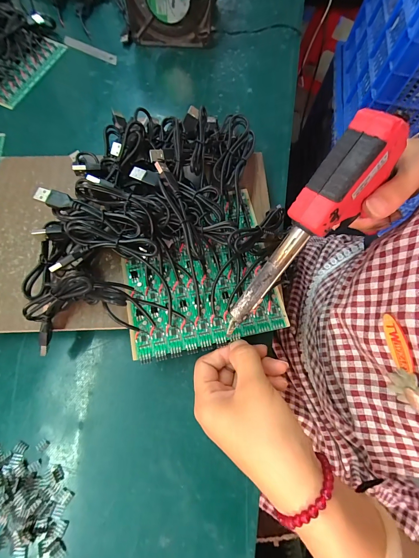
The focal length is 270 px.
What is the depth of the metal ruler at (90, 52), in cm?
41.6
